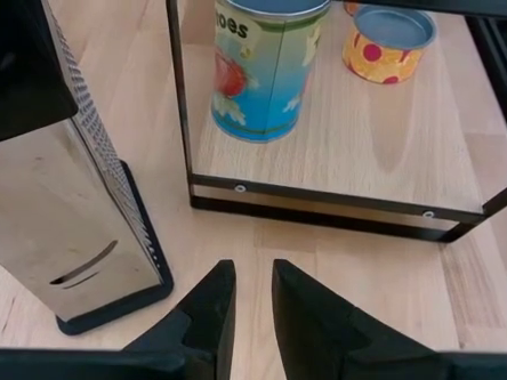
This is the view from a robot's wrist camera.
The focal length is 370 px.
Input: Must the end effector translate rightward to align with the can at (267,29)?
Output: yes
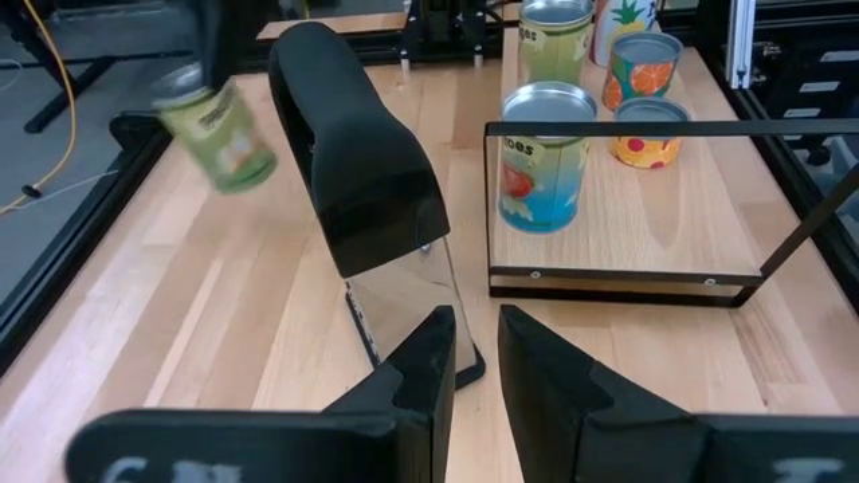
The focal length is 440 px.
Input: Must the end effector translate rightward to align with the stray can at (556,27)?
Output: yes
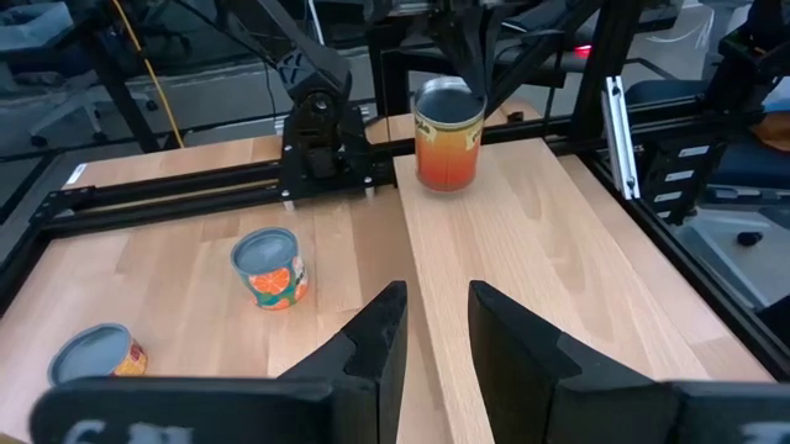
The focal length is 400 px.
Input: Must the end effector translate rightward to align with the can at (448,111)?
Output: yes
